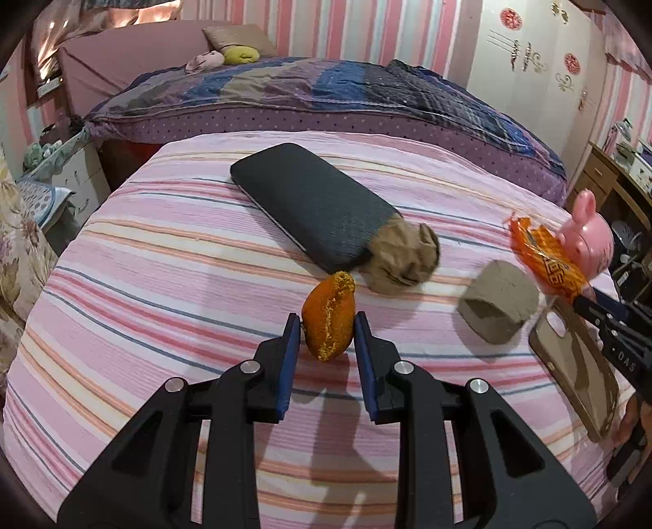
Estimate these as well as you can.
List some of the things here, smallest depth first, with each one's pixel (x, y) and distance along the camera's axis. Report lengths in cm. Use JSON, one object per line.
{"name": "crumpled brown paper", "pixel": [405, 254], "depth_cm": 13.2}
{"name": "black rectangular case", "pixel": [333, 217], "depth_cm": 18.2}
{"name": "bed", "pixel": [269, 110], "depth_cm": 63.4}
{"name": "yellow green pillow", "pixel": [235, 55], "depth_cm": 117.2}

